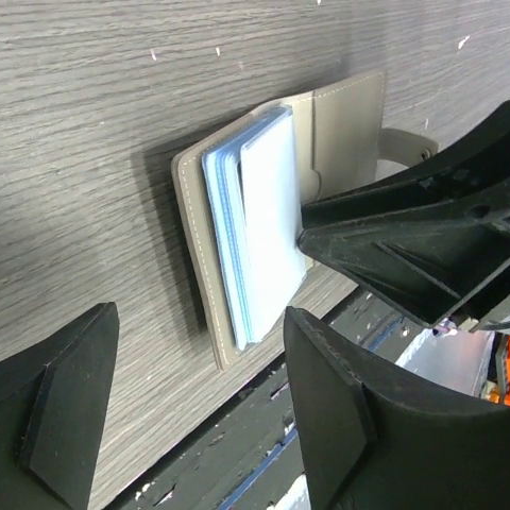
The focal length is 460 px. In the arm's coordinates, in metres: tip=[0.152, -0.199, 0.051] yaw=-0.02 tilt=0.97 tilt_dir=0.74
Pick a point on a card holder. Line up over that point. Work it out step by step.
Card holder: at (343, 140)
Where the gripper would land: (119, 283)
Gap right in the image ≈ 0.162 m
Gap up in the image ≈ 0.051 m
Image right, in the arm's axes = (cos(yaw), sin(yaw)) = (cos(-0.02), sin(-0.02)) = (1.000, -0.020)
Image up, in the arm's axes = (-sin(yaw), cos(yaw)) = (0.020, 1.000)
Move = gap right × image right + gap up × image up = 0.162 × (1.000, -0.020) + 0.051 × (0.020, 1.000) = (0.163, 0.048) m
Target = tip + move = (0.152, -0.199) + (0.163, 0.048) = (0.315, -0.151) m
Distance to move = √(0.163² + 0.048²) = 0.170 m
Lined up before the move (within 0.02 m)? 0.170 ≥ 0.02, so no
